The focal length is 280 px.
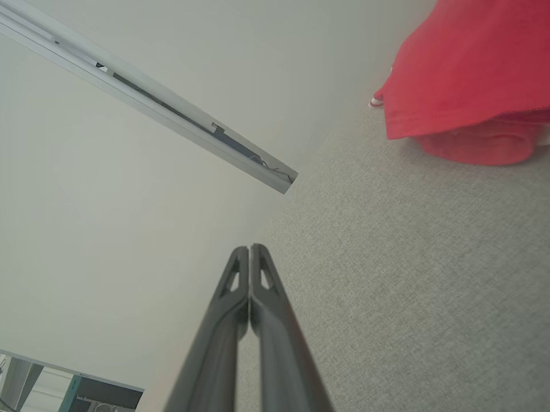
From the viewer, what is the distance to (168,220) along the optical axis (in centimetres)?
73.3

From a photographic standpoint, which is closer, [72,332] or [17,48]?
[17,48]

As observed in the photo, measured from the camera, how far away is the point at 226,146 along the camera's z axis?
2.293 feet

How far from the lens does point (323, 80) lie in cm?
67.8

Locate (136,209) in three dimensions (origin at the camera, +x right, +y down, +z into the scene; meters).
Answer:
(-0.359, 0.009, 0.707)

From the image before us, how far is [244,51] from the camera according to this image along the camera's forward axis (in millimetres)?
628

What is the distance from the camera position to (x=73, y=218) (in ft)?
2.244

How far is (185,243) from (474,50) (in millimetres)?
712

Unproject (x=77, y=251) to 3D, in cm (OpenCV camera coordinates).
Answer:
(-53.7, 12.3, 71.5)

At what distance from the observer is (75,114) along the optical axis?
60.7 centimetres

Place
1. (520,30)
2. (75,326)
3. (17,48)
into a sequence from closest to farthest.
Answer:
(520,30) < (17,48) < (75,326)

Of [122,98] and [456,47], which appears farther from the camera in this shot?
[122,98]

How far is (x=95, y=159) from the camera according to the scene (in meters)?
0.647

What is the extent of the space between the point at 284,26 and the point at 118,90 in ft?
1.244

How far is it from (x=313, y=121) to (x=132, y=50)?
1.400ft

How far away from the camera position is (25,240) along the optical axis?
0.677 meters

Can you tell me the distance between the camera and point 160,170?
684 mm

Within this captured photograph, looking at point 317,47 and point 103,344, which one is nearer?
point 317,47

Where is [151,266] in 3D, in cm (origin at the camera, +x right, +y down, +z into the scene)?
(-35.3, 17.4, 77.2)

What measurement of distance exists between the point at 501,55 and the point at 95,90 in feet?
2.267

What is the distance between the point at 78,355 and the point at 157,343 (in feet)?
0.878

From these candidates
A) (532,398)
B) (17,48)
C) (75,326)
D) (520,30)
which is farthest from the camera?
(75,326)

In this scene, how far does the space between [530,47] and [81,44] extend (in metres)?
0.711
